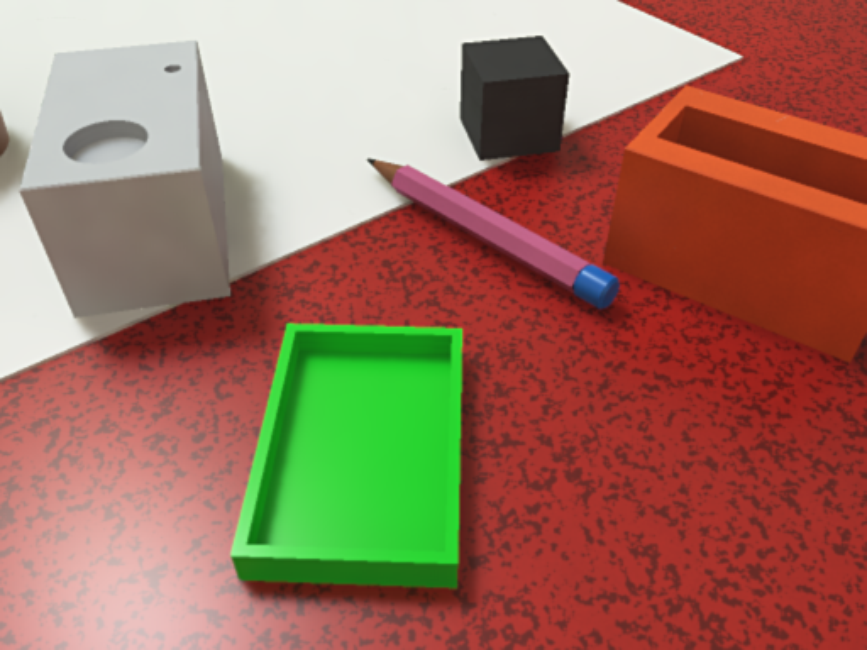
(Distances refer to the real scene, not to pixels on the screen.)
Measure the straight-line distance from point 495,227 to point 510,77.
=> 6.3 cm
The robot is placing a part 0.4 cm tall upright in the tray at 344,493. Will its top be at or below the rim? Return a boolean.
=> true
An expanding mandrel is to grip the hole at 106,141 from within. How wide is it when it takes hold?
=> 2.3 cm
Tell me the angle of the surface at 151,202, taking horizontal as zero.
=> 90°
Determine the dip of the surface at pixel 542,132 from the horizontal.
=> 90°
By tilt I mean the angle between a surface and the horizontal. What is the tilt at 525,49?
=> 0°
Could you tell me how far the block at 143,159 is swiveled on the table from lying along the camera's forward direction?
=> 13°
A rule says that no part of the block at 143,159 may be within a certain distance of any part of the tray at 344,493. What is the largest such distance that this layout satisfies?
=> 3.1 cm
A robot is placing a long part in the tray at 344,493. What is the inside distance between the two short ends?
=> 6.8 cm
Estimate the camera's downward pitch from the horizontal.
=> 44°
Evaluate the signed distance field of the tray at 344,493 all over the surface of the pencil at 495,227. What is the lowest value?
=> 4.0 cm
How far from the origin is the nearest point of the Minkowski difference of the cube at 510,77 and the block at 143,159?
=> 9.6 cm
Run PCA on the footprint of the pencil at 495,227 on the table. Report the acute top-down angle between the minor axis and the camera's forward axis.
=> 44°
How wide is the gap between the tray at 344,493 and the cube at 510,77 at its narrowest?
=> 10.2 cm
